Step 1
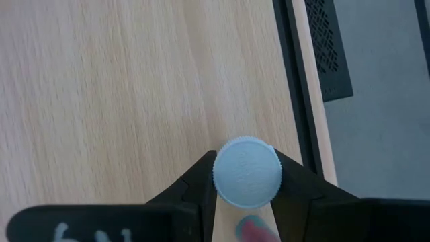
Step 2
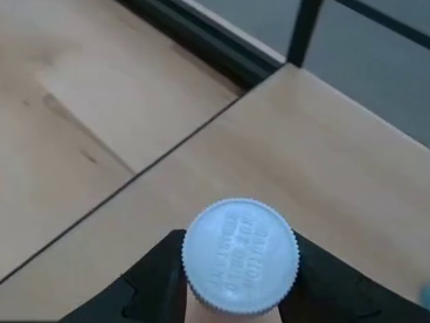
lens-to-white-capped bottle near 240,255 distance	8.4 centimeters
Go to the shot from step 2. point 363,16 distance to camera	168.0 centimeters
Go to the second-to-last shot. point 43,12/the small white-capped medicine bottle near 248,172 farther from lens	point 43,12
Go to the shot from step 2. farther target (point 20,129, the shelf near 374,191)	point 20,129
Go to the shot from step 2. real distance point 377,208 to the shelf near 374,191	0.9 centimeters
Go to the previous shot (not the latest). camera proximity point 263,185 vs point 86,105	point 263,185
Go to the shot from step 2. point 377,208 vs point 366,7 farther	point 366,7
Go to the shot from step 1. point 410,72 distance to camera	125.6 centimeters
